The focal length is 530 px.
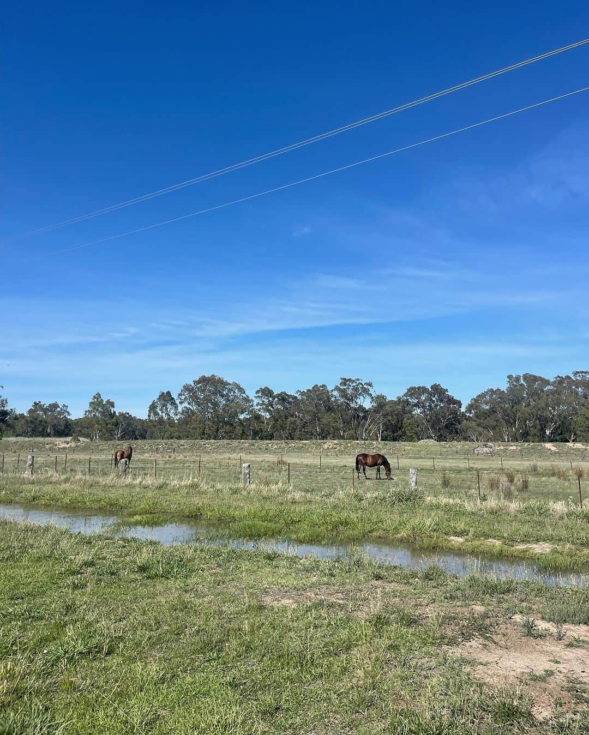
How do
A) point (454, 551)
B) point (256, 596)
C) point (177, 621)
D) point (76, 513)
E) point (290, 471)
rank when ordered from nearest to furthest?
point (177, 621), point (256, 596), point (454, 551), point (76, 513), point (290, 471)

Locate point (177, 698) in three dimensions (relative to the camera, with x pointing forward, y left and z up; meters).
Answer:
(4.99, 1.10, -3.13)

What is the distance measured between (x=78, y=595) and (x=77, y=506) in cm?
1359

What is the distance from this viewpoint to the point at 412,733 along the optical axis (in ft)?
14.7

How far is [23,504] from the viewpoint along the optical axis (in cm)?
2142

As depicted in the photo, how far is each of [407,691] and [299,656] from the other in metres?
1.32

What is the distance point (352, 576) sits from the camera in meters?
9.93

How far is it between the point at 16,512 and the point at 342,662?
17.1 metres

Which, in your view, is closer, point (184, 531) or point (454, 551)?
point (454, 551)

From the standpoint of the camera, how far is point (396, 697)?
5.11m

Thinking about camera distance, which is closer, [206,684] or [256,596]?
[206,684]

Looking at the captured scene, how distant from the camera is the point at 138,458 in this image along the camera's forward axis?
49656 millimetres

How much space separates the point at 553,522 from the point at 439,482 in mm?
12228

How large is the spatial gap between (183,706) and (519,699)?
3177 millimetres

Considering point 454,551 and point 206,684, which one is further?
point 454,551

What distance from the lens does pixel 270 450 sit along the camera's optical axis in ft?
222

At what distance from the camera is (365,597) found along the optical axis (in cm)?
841

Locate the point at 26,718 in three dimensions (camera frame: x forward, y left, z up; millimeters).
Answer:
(4410, 2238, -2929)

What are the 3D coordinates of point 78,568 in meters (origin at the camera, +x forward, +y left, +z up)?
(9.88, 4.03, -3.77)

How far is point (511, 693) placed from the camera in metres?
5.11

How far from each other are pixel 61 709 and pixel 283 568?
235 inches

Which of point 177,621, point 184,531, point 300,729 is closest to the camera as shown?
point 300,729

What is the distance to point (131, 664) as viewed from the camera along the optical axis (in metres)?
5.65
